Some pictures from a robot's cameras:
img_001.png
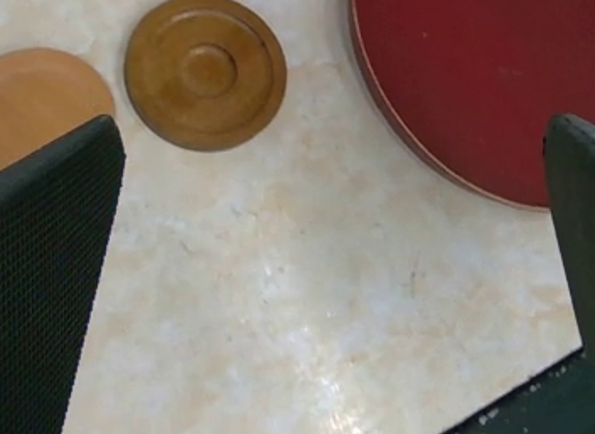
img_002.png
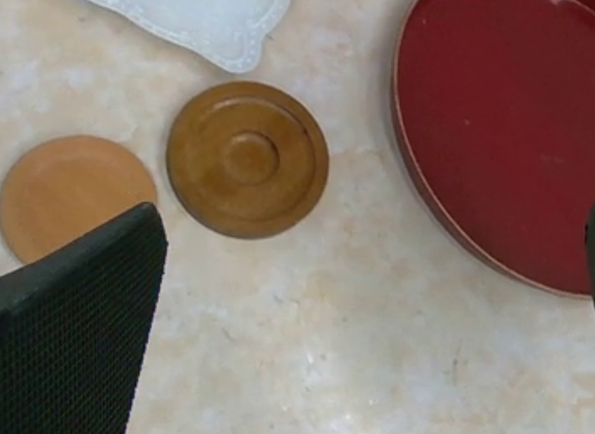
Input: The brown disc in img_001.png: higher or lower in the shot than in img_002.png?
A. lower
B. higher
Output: B
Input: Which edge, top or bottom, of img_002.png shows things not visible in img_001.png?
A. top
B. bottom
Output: A
